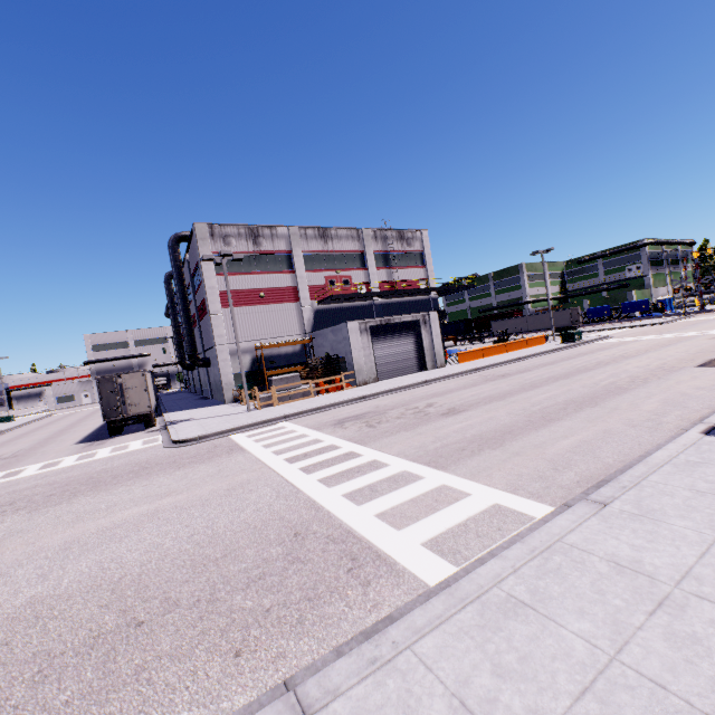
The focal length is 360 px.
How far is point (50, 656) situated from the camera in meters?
4.61

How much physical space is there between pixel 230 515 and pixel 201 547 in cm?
126

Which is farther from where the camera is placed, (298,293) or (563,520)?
(298,293)

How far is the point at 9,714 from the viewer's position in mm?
3852

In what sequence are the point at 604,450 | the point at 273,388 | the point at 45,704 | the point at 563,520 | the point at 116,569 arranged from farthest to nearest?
the point at 273,388 > the point at 604,450 > the point at 116,569 > the point at 563,520 > the point at 45,704

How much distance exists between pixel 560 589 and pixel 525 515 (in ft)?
7.16

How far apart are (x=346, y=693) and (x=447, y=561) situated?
2468mm

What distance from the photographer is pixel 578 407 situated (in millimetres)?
12359

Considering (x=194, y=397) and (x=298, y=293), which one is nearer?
(x=298, y=293)

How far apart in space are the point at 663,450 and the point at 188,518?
33.5ft

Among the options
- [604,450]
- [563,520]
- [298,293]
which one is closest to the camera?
[563,520]

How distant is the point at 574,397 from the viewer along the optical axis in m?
13.9

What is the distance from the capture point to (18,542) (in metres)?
8.47

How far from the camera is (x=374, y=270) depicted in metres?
37.4

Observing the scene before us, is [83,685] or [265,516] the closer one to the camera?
[83,685]

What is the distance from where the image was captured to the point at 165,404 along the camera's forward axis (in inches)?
1523

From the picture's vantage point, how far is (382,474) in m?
9.06

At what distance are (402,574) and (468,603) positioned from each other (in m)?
1.29

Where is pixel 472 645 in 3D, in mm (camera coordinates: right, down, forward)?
(1115, 2802, 3482)

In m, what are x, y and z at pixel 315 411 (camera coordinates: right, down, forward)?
(-2.32, 3.00, 19.80)

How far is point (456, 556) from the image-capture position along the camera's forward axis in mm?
5293

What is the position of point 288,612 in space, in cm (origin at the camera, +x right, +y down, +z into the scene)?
(-90, 336, 470)

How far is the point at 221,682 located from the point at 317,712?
4.62 feet
